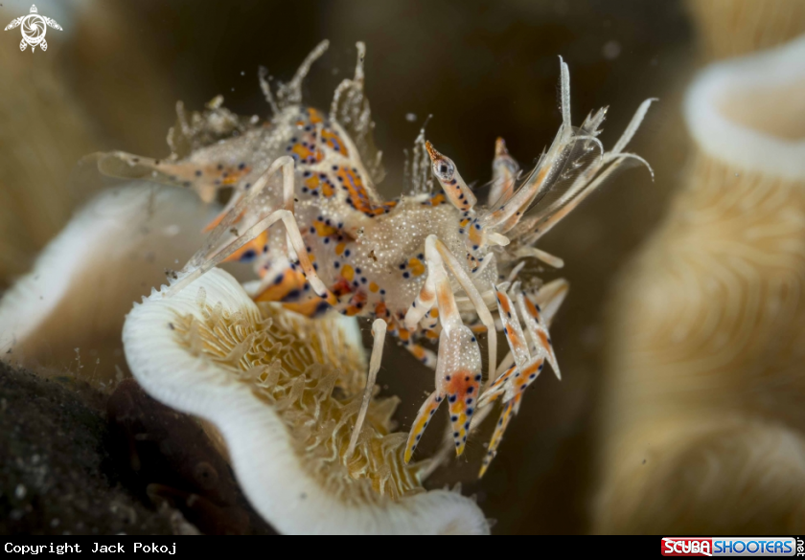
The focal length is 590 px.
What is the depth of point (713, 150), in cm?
2.7
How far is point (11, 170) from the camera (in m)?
0.025
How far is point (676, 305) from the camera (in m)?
0.028
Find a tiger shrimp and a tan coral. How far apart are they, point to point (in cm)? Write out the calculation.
Tiger shrimp: pixel (391, 240), depth ≈ 2.2 cm
Tan coral: pixel (287, 410), depth ≈ 1.8 cm
Gap in the image plane ≈ 0.6 cm
Depth gap = 2.2 - 1.8 = 0.4 cm
Total distance = sqrt(gap in the image plane^2 + depth gap^2) = sqrt(0.6^2 + 0.4^2) = 0.7 cm
